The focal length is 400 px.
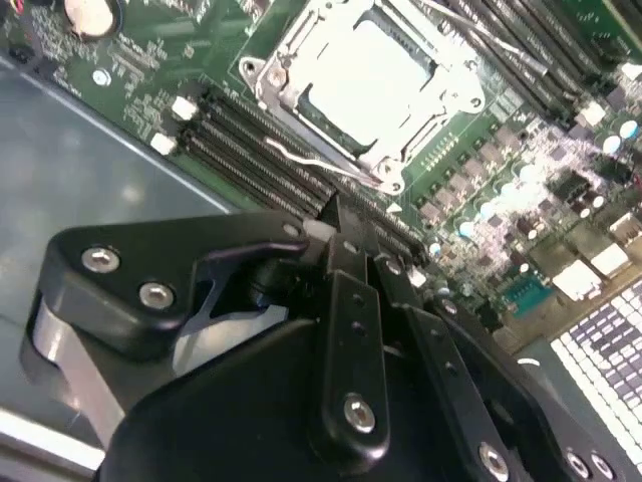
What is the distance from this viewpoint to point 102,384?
66 millimetres

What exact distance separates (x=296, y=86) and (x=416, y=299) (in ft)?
0.384

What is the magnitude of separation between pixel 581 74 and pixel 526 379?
0.155m

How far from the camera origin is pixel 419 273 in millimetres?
222

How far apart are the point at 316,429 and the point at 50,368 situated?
5.6 cm

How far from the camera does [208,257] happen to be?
8.9cm

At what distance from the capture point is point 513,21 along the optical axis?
175mm

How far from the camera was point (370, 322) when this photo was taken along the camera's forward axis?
89mm

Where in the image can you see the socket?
[272, 75]

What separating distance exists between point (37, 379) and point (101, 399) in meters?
0.025

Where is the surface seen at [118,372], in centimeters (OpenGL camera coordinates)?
(-3.4, -2.3, -6.8)

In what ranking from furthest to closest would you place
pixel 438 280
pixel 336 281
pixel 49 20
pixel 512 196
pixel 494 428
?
pixel 438 280 → pixel 512 196 → pixel 49 20 → pixel 336 281 → pixel 494 428

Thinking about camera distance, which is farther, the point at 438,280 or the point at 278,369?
the point at 438,280

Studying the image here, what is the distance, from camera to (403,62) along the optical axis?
178mm

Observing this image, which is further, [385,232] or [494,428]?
[385,232]

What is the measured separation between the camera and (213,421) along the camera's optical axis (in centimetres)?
6.0

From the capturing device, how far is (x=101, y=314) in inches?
2.68

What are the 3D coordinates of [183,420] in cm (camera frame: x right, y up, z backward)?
(-2.0, -2.7, -5.8)
